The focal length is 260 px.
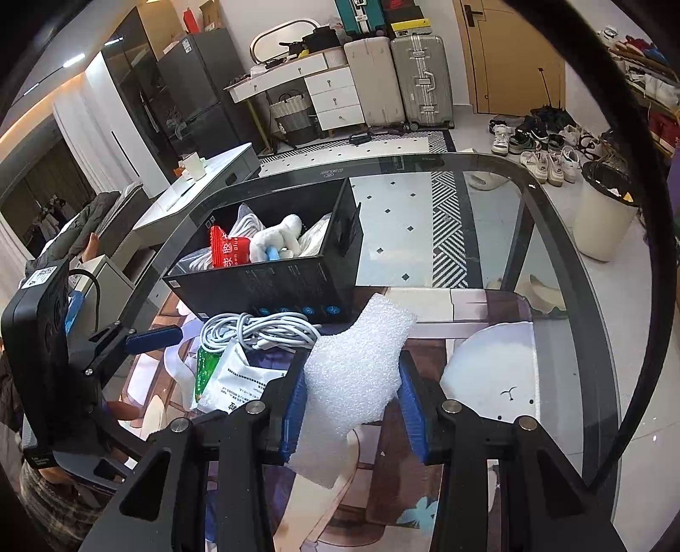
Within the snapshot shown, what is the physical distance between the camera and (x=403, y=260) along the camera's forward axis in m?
0.83

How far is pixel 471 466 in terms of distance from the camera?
5.0 cm

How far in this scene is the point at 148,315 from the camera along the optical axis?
1.254 feet

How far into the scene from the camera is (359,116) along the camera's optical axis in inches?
62.46

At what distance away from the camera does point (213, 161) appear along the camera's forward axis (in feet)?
3.65

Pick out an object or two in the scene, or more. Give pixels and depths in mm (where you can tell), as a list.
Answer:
- coiled white cable [259,331]
- white foam sheet [355,374]: 101 mm

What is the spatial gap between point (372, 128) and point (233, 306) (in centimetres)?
190.3

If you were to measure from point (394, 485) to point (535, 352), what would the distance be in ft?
0.45

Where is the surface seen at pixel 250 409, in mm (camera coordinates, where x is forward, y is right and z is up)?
(74, -33, -38)

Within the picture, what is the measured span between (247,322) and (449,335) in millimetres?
163

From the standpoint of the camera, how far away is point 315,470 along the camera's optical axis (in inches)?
3.73

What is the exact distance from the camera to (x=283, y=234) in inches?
9.00

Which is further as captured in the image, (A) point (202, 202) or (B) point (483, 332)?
(A) point (202, 202)

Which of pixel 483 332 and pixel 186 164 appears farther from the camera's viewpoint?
pixel 186 164

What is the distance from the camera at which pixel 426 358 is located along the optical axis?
182 millimetres

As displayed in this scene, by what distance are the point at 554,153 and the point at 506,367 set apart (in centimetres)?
160.1

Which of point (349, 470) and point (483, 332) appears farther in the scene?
point (483, 332)

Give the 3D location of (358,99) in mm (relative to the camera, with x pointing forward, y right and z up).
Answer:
(1465, 45, 1374)
